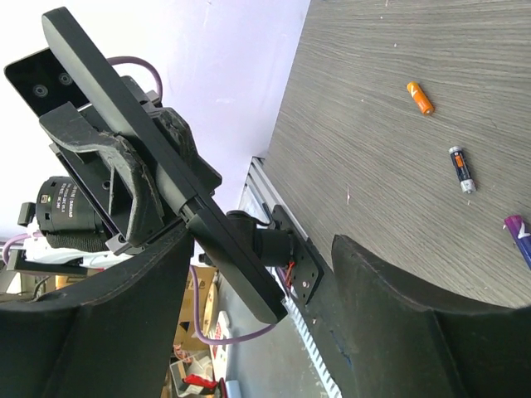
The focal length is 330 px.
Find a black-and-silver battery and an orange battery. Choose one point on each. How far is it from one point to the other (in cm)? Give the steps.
Black-and-silver battery: at (461, 169), depth ≈ 27.0 cm
Orange battery: at (421, 97), depth ≈ 31.8 cm
Offset across the image ≈ 7.6 cm
Depth offset = 31.8 - 27.0 = 4.8 cm
Straight-line distance = √(offset across the image² + depth offset²) = √(7.6² + 4.8²) = 9.0 cm
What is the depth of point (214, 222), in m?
0.129
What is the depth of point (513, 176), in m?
0.239
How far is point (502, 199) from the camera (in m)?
0.245
